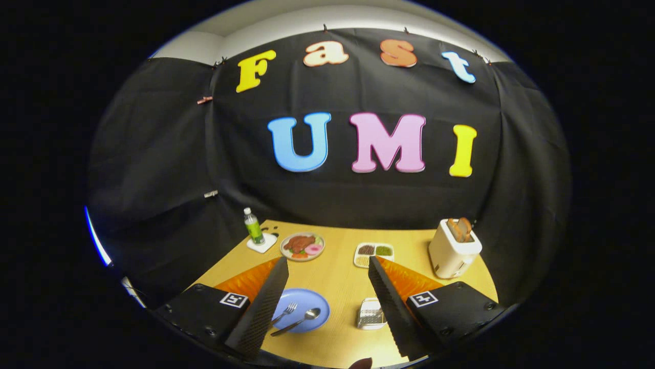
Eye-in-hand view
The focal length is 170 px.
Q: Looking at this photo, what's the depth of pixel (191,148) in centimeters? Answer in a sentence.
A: From the viewpoint of this photo, pixel (191,148) is 71.4 centimetres away.
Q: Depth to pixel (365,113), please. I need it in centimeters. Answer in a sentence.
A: The distance from the camera to pixel (365,113) is 60.6 centimetres.
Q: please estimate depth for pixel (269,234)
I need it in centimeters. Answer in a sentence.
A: Measured from the camera, pixel (269,234) is 82.9 centimetres away.
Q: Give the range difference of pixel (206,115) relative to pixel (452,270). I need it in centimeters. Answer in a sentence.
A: Relative to pixel (452,270), pixel (206,115) is further back by 35.6 centimetres.
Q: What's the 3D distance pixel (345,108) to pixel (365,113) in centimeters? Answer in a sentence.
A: The Euclidean distance from pixel (345,108) to pixel (365,113) measures 8.3 centimetres.
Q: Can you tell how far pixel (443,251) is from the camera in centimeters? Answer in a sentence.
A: Pixel (443,251) sits 43.7 centimetres from the camera.
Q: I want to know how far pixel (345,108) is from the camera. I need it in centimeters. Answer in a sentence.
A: The distance from the camera to pixel (345,108) is 61.2 centimetres.
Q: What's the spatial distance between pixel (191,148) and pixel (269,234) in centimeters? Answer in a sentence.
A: The vector from pixel (191,148) to pixel (269,234) has a length of 77.3 centimetres.
